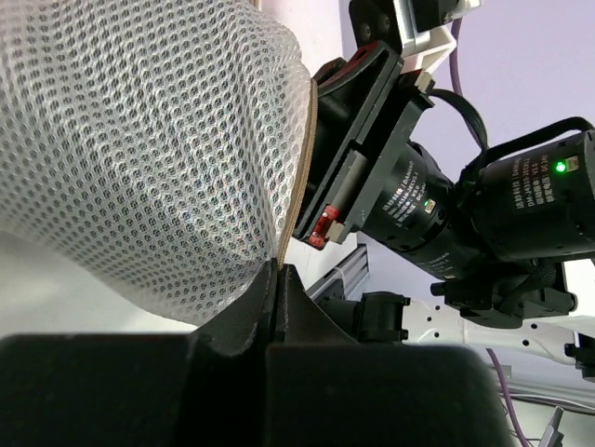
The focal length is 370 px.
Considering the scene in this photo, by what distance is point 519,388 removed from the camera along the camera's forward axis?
0.687 m

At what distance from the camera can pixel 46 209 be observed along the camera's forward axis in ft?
0.467

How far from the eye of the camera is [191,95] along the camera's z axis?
14.1 centimetres

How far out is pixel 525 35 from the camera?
0.636 metres

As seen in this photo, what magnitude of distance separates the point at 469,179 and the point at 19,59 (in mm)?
210

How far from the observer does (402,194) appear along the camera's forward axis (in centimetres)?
19.1

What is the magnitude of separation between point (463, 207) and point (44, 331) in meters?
0.268

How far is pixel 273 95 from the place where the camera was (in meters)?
0.148

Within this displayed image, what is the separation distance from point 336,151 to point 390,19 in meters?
0.095

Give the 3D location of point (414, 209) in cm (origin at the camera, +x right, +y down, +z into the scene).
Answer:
(6.4, -0.9, 19.7)

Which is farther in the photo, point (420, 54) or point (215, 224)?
point (420, 54)

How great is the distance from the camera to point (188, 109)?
14.1 cm

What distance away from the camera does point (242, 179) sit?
146 mm

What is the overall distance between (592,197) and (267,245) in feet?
0.462

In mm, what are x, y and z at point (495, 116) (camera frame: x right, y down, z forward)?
(376, -206, 681)

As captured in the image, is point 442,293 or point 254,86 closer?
point 254,86

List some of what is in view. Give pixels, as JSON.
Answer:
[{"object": "bulging mesh", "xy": [139, 140]}]

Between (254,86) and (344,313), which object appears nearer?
(254,86)
